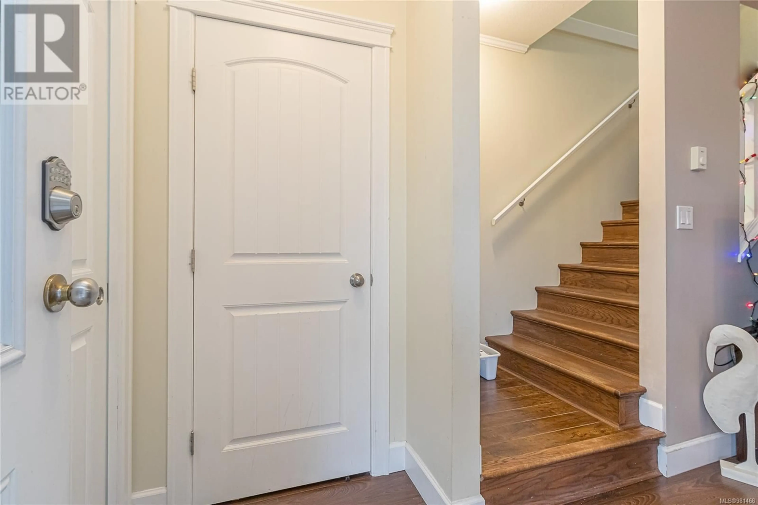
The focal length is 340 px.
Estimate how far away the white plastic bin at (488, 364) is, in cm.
223.2
